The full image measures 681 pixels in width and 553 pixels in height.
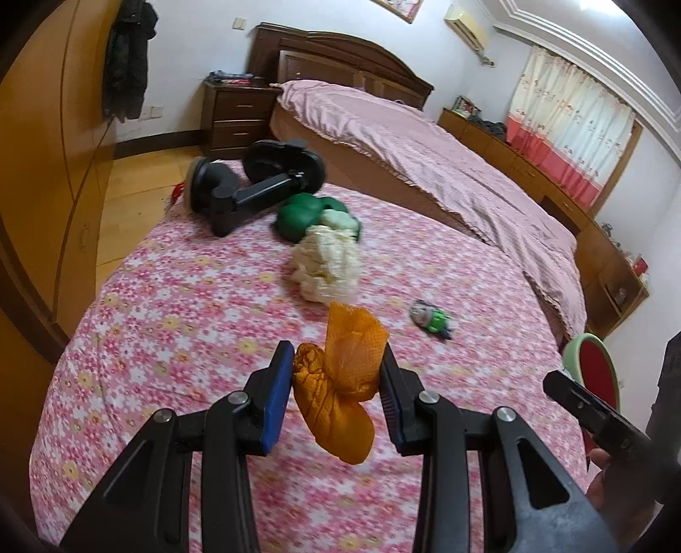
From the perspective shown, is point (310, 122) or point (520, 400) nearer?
point (520, 400)

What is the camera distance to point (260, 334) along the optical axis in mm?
183

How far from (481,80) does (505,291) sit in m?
3.871

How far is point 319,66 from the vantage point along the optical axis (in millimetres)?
1481

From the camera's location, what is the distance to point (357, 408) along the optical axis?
9.6 cm

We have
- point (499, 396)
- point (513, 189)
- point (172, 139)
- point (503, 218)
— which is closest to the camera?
point (499, 396)

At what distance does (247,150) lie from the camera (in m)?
0.287

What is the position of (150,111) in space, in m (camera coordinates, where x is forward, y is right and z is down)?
(1.106, -1.223, -1.115)

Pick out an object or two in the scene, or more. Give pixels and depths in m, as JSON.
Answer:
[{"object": "crumpled cream-white wad", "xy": [325, 263], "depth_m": 0.203}, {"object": "pink floral bedspread", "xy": [191, 306], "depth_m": 0.177}]

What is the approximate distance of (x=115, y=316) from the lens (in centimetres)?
14.3

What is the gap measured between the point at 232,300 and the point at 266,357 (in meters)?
0.054

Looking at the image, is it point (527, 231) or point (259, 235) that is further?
point (527, 231)

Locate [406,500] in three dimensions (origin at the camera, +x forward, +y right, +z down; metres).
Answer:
(0.125, 0.046, 0.147)

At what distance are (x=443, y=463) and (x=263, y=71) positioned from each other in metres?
2.118

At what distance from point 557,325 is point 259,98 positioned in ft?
6.035

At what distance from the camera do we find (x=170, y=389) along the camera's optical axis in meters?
0.133

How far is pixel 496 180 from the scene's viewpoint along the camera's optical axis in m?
1.433

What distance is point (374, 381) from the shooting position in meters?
0.096
